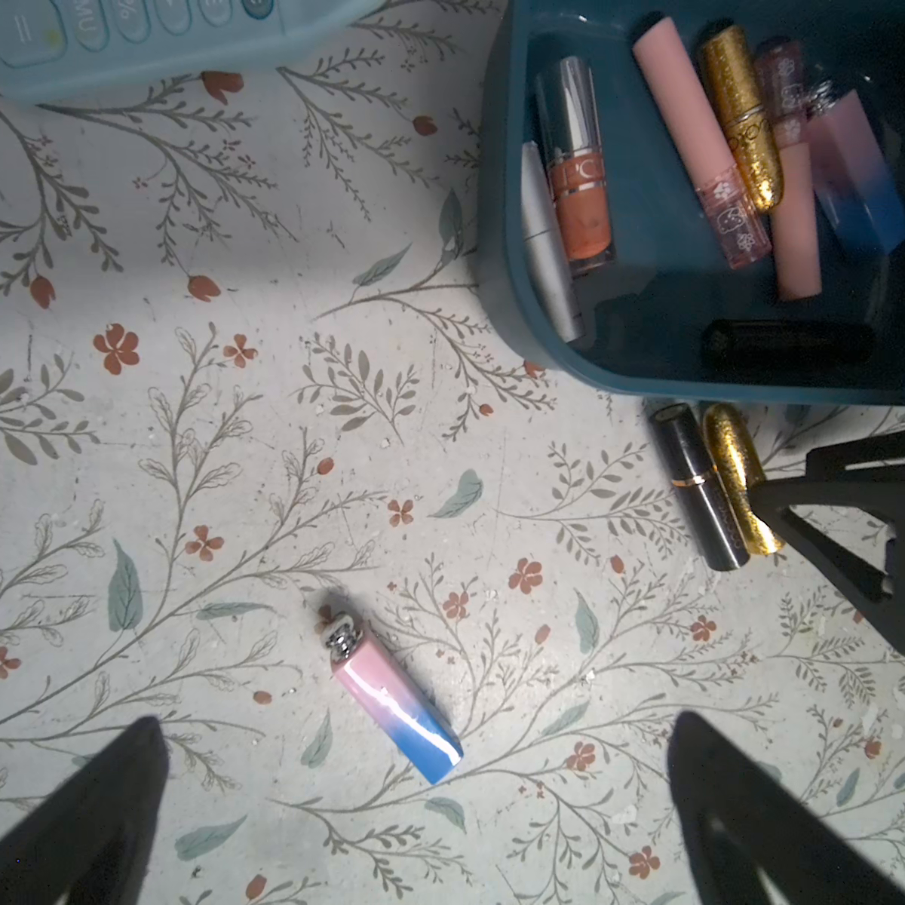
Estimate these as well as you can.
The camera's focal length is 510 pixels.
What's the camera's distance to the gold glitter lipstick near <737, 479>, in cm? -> 23.3
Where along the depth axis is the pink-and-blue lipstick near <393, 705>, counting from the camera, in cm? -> 21.3
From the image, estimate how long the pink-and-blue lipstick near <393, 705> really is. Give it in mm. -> 82
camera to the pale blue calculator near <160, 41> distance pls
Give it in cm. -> 17.2
